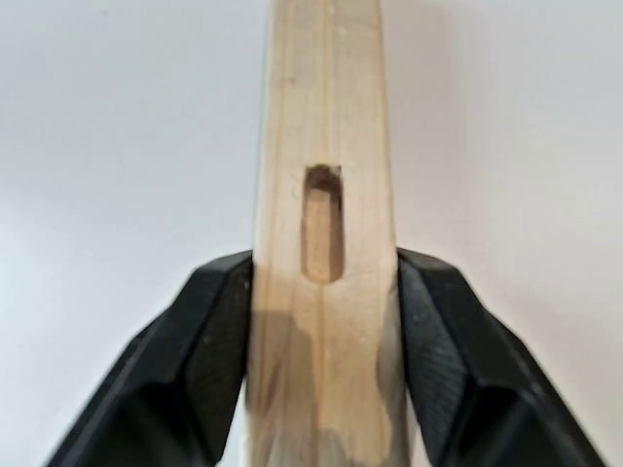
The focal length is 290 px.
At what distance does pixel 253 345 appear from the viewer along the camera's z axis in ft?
0.249

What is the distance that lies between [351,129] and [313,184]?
0.81 inches

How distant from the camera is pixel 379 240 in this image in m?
0.081

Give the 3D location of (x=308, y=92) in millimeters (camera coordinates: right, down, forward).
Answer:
(-3, -49, 94)

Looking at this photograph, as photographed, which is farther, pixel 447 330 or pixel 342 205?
pixel 342 205

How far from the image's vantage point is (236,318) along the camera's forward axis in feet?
0.235

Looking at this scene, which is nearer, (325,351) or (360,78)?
(325,351)

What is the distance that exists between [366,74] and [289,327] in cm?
8.4

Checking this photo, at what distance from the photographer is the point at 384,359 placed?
7.3cm

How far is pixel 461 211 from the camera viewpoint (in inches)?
4.25

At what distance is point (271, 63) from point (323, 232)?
0.061m

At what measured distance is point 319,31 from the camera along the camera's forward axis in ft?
0.334

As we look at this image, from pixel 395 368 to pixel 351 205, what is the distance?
0.044 metres

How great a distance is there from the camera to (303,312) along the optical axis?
76 millimetres

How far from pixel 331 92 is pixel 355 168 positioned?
0.091ft

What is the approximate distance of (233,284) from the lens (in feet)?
0.231

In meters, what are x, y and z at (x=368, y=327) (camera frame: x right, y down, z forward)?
(0.013, 0.020, 0.075)

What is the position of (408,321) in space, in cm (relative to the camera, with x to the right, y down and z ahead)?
(2.3, 1.8, 7.4)

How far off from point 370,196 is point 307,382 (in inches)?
2.07

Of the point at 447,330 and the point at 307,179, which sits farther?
the point at 307,179

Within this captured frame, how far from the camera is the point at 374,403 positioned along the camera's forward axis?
0.070 metres
